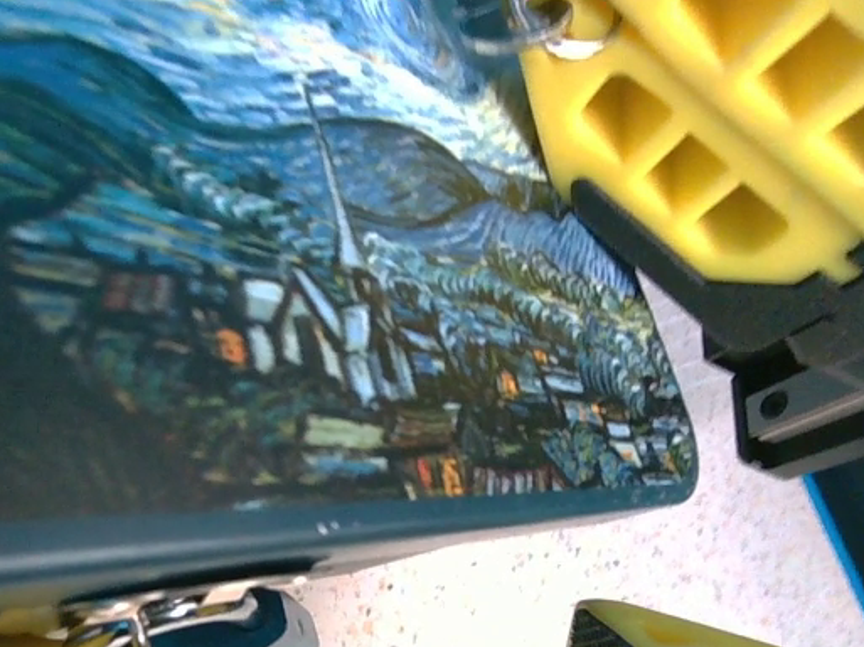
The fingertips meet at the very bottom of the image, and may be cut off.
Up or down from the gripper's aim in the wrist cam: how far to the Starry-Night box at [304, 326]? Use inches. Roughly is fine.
2 inches up in the tool frame.

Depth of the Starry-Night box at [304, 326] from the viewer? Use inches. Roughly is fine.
Close to 2 inches.

